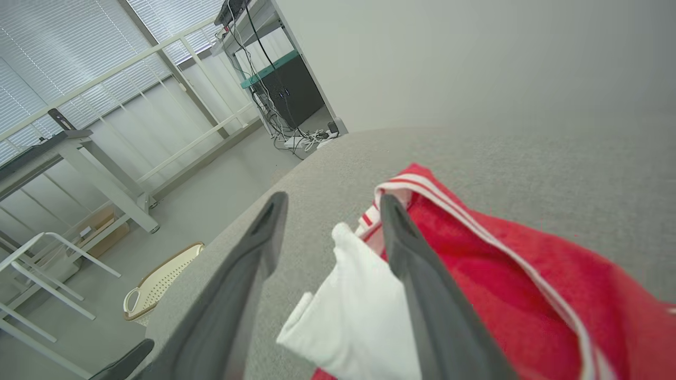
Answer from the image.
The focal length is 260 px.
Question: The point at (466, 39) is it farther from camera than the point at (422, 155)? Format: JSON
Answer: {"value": true}

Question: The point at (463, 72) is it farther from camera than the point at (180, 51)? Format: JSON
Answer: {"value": false}

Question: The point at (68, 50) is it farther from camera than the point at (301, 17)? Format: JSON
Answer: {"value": true}

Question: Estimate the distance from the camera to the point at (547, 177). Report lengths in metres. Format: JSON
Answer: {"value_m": 0.236}

